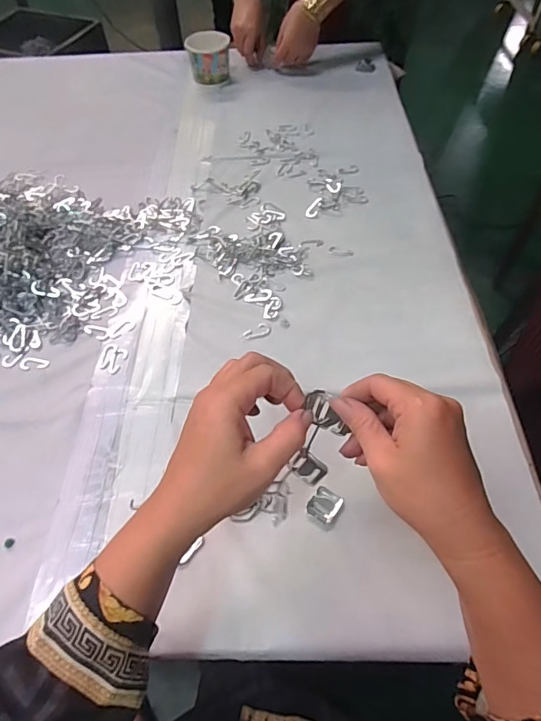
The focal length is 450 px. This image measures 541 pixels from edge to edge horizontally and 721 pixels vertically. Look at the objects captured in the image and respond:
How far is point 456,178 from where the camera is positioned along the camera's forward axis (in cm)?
236.7

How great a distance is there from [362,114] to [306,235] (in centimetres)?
37.4

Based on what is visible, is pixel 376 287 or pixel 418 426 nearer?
pixel 418 426

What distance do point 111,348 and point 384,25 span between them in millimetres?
1080

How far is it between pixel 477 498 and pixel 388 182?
25.53 inches

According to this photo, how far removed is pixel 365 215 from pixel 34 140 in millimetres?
717

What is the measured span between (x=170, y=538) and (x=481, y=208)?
2515 millimetres

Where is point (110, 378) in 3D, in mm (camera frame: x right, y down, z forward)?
(-202, 22, 569)

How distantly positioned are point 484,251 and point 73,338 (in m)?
1.690

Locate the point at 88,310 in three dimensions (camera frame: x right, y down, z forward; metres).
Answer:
(-0.258, -0.071, 0.639)

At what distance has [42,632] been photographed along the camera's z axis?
0.823 feet

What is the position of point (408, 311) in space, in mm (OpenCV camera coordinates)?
(185, -66, 606)

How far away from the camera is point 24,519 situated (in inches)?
18.61

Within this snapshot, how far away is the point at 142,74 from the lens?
3.390ft

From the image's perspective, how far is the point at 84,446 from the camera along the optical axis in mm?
514

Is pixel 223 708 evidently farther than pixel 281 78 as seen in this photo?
No

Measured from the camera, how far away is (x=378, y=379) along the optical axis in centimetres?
28.9

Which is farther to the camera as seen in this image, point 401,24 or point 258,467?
point 401,24

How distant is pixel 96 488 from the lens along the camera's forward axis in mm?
486

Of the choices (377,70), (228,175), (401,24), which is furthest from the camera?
(401,24)

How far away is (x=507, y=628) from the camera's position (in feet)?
0.785

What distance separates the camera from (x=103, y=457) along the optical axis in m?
0.506

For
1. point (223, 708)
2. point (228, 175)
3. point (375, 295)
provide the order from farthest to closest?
point (228, 175)
point (375, 295)
point (223, 708)
